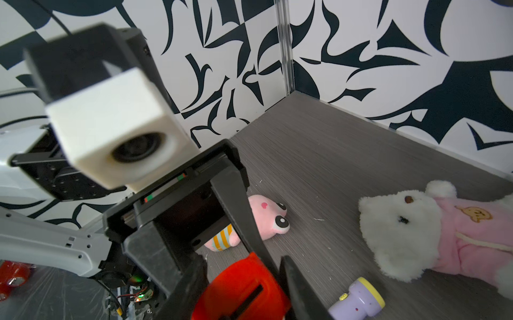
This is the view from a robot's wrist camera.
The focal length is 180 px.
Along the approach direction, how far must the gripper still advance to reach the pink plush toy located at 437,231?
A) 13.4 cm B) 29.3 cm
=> A
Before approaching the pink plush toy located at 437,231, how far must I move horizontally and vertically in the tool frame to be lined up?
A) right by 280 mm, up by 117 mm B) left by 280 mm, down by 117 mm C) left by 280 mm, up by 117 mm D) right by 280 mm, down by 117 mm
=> D
